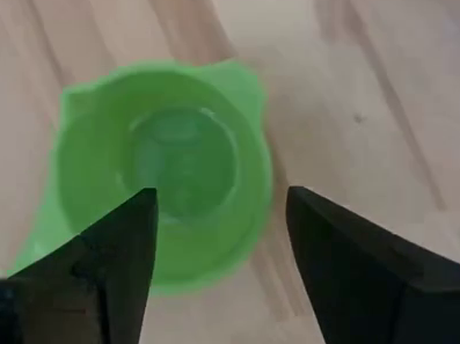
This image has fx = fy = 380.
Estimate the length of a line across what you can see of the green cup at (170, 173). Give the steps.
Actual size: about 7.1 cm
Edges: (51, 158), (272, 186)
Size in the image = sqrt((272 - 51)^2 + (186 - 158)^2) = 223 px
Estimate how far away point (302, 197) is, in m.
0.10
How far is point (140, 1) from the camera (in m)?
0.16
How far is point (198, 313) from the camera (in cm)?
15.7
